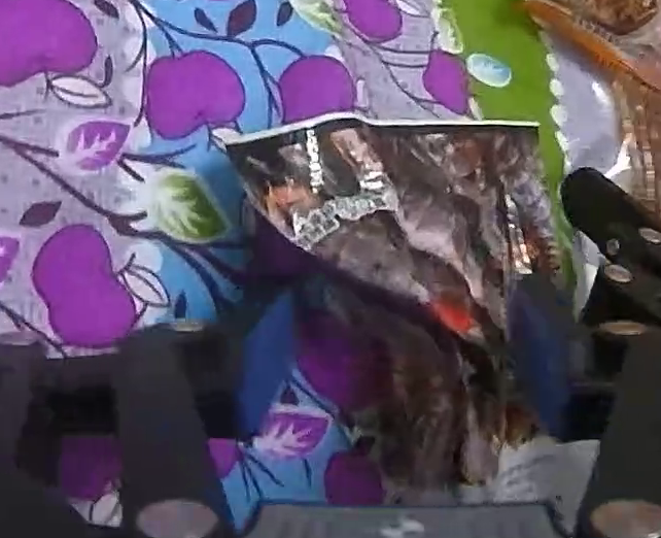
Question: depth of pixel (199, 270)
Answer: Its depth is about 0.153 metres.

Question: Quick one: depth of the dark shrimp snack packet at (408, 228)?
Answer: Looks like 0.164 metres.

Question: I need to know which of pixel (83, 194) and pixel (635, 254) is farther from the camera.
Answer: Pixel (635, 254) is farther.

